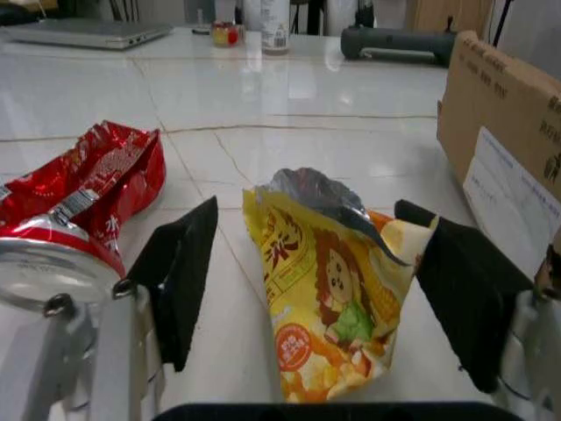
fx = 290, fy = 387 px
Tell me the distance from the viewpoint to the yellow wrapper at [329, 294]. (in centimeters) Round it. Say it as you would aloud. thirteen centimetres
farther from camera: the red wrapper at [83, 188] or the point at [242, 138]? the point at [242, 138]
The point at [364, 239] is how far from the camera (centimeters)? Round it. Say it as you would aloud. eleven centimetres
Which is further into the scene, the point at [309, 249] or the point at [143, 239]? the point at [143, 239]
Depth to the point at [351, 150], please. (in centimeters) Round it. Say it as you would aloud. twenty-eight centimetres
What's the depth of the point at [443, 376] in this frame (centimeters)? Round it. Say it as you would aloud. thirteen centimetres
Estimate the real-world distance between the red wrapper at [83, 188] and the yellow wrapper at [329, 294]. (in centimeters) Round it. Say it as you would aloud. thirteen centimetres
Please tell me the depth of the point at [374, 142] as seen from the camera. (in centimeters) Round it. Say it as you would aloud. twenty-nine centimetres
